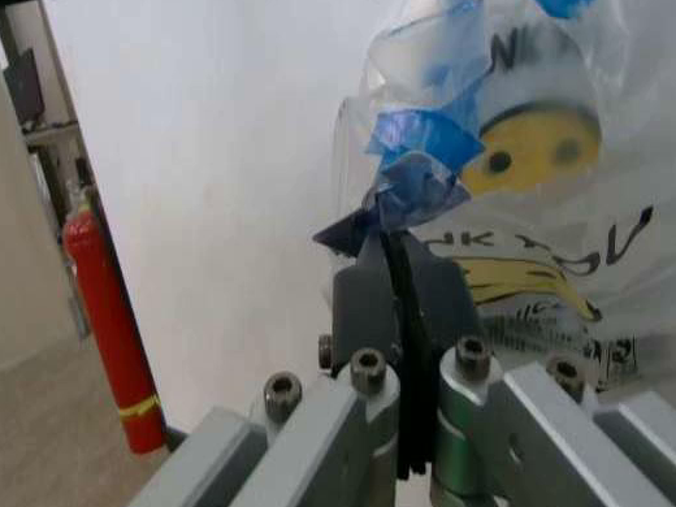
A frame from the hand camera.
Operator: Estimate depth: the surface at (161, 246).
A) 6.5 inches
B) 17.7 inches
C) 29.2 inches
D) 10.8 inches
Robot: C
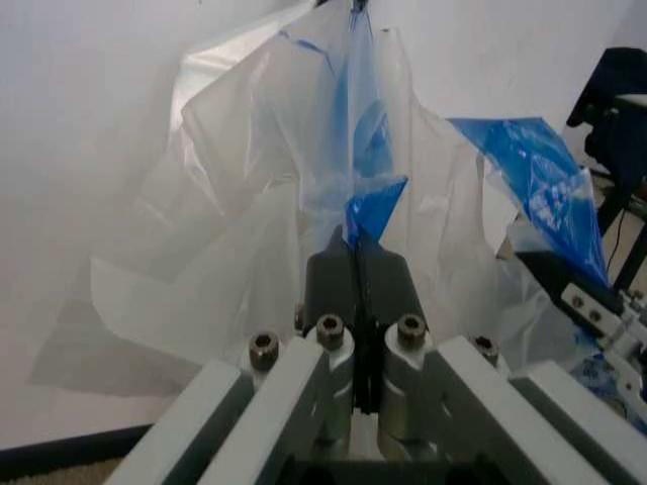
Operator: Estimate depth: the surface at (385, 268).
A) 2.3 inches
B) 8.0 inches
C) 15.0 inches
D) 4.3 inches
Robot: D
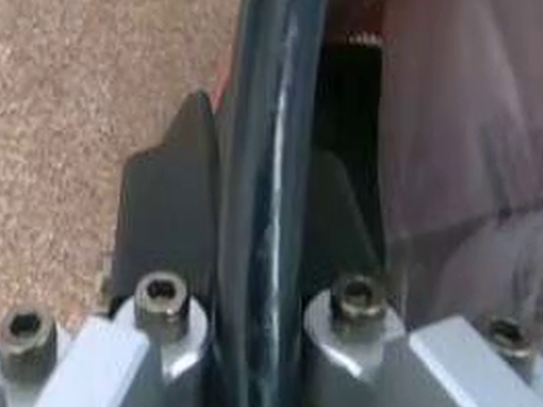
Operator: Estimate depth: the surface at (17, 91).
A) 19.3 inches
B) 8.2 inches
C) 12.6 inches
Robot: C
